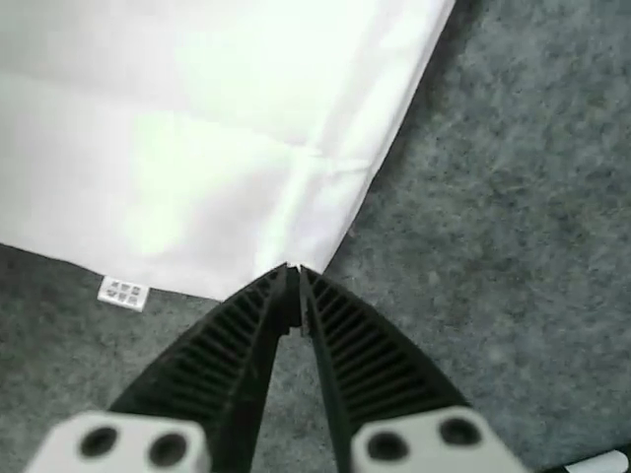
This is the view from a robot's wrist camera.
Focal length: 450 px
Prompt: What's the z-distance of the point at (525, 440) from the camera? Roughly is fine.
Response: approximately 18 centimeters

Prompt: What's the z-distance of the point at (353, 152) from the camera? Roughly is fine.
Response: approximately 14 centimeters

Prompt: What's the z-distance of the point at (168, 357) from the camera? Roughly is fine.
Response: approximately 10 centimeters

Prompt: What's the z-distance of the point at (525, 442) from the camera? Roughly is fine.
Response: approximately 18 centimeters

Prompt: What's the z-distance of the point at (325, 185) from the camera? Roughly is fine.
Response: approximately 14 centimeters

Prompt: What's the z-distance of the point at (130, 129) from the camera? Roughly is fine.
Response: approximately 14 centimeters

